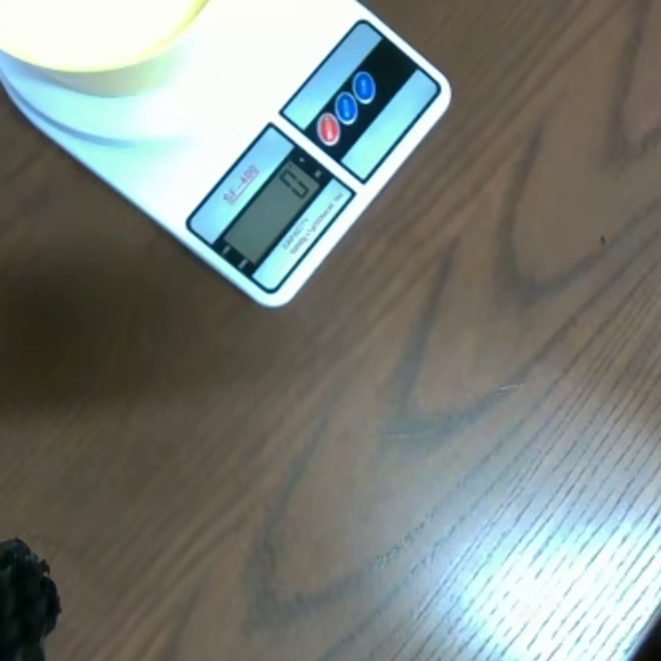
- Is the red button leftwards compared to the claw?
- yes
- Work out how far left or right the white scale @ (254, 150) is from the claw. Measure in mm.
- Roughly 55 millimeters left.
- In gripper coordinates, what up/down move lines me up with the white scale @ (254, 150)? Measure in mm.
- Move the gripper 24 millimeters up.
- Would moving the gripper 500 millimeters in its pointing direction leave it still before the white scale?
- no
